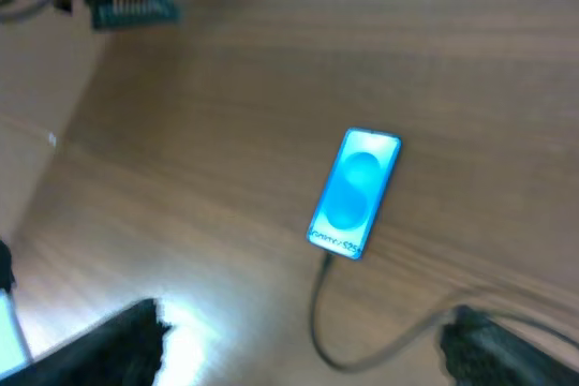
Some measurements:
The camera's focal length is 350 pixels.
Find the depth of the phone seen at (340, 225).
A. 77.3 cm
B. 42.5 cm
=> B.
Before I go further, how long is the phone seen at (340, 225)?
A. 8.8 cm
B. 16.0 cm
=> B.
